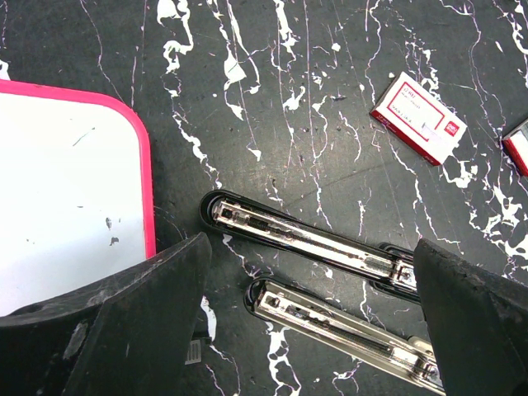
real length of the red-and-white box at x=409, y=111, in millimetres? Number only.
70
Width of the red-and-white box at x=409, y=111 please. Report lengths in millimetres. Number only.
41
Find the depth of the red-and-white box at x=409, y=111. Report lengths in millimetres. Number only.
273
